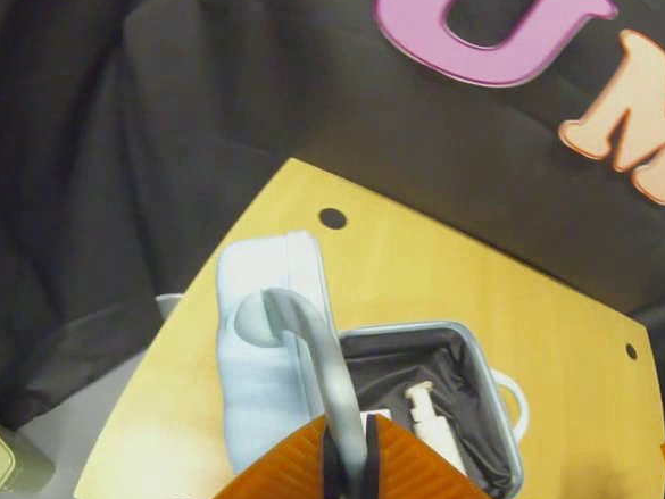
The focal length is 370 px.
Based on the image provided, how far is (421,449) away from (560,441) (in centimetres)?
64.9

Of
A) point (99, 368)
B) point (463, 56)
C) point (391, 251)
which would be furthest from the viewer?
point (99, 368)

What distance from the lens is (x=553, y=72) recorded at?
41.5 centimetres

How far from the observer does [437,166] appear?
643mm

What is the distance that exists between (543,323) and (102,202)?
1.07 metres

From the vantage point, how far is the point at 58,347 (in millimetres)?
781

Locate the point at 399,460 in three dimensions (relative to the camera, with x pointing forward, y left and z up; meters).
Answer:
(0.103, -0.022, -0.081)

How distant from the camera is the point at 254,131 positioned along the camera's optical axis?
703mm

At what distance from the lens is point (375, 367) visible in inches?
20.10

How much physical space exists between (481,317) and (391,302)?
0.650 ft

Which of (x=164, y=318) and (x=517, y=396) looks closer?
(x=517, y=396)

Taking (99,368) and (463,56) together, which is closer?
(463,56)

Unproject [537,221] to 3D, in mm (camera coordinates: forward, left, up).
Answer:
(650, -411, 72)

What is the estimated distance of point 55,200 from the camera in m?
0.61

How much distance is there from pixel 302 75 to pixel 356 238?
14.02 inches

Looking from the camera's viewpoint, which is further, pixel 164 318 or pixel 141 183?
pixel 164 318

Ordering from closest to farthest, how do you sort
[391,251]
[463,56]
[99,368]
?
1. [463,56]
2. [391,251]
3. [99,368]

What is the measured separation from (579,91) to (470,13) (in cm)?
21.6

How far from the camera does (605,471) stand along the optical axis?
0.46 metres

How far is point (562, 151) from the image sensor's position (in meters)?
0.52

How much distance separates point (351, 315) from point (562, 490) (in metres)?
0.55

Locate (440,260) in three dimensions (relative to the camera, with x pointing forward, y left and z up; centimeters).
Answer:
(71.1, -21.8, -2.5)

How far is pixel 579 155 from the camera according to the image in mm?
505
